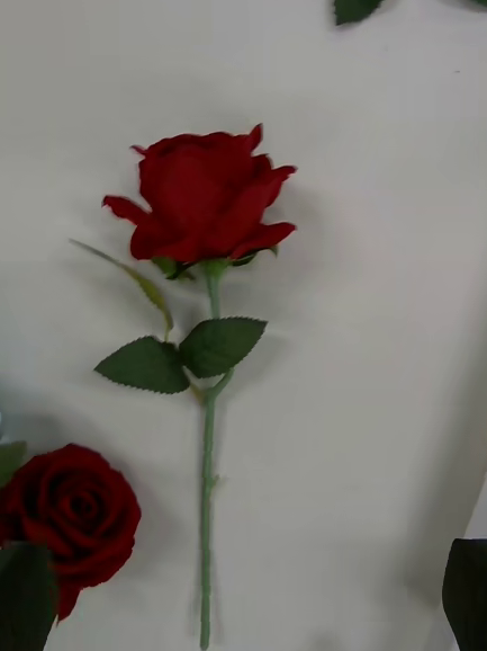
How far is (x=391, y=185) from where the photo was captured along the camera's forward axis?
0.25m

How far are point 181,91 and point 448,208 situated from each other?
6.51 inches

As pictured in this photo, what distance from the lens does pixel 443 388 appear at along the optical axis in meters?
0.26

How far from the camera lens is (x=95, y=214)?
0.27 meters

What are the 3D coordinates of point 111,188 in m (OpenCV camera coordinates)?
(-0.080, -0.083, 0.268)

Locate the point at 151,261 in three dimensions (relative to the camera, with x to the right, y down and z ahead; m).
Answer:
(-0.056, -0.039, 0.270)

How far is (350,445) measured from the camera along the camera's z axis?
26.7 centimetres

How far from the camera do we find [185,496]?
0.28 m

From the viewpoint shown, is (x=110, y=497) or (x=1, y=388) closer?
(x=110, y=497)

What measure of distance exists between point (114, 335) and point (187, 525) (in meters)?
0.13

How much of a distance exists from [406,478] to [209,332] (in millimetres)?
149

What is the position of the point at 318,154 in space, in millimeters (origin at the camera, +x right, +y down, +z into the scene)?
(43, -96, 251)

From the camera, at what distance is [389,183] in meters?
0.25

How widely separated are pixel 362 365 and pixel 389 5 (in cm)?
19.6

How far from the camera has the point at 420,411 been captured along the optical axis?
260 mm

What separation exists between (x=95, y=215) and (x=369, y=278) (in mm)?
169

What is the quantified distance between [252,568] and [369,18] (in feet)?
1.09

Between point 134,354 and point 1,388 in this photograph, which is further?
point 1,388

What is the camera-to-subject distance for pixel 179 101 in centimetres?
25.7

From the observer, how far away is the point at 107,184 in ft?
0.88
